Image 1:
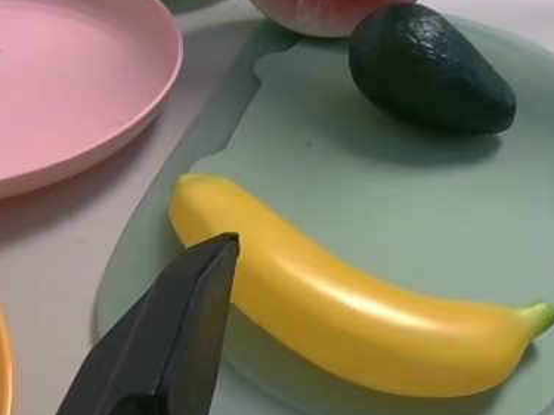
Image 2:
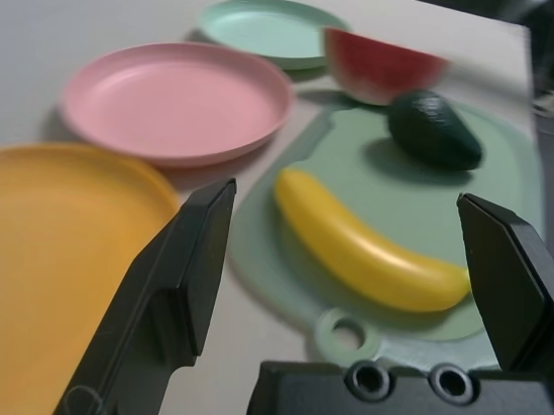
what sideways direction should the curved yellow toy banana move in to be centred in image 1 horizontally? left
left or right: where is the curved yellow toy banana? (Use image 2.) right
